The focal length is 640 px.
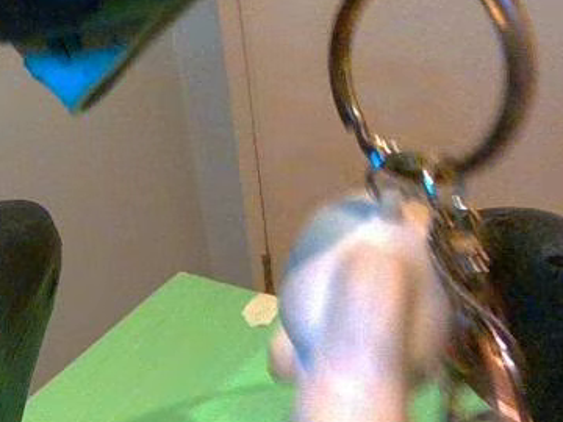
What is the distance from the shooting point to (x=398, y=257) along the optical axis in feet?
0.312

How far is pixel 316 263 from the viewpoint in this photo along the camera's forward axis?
0.097 meters

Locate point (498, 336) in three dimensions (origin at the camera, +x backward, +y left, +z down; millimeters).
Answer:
(-89, -29, 17)

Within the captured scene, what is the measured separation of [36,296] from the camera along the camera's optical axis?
0.273 feet

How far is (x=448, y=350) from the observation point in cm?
9.5

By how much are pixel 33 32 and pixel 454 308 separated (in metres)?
0.067

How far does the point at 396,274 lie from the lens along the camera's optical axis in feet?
0.307

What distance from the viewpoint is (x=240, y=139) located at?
3.225ft

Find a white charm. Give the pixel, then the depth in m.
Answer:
(354,335), 0.091 m

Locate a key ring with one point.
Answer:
(435, 55)

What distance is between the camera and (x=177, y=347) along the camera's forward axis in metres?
0.584

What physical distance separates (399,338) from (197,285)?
59.8cm

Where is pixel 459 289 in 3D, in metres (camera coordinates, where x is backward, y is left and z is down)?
(-0.092, -0.025, 0.011)

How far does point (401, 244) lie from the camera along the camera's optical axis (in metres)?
0.096

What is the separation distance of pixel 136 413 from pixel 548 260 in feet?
1.589
